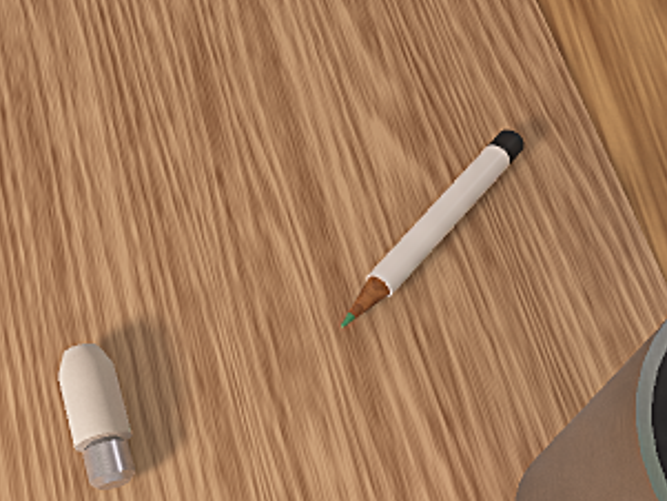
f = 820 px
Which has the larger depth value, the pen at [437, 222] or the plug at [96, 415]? The pen
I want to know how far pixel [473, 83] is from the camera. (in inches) Approx. 13.1 in
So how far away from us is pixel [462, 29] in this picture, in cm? Approx. 34.5 cm
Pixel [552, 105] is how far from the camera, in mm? Approx. 333 mm
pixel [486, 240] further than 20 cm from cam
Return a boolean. True
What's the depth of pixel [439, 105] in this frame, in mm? Approx. 327 mm
